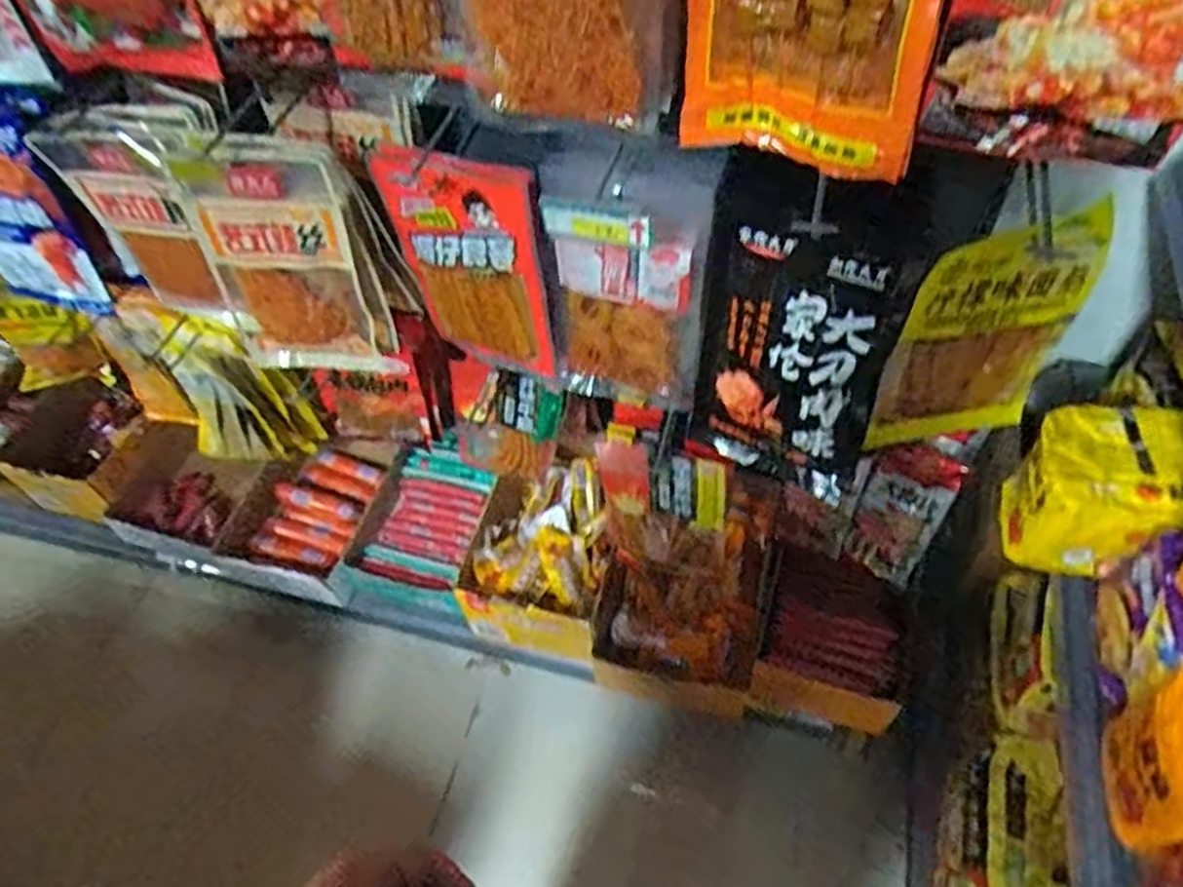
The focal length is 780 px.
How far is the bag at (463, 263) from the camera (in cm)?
77.3
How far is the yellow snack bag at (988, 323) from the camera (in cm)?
69.2
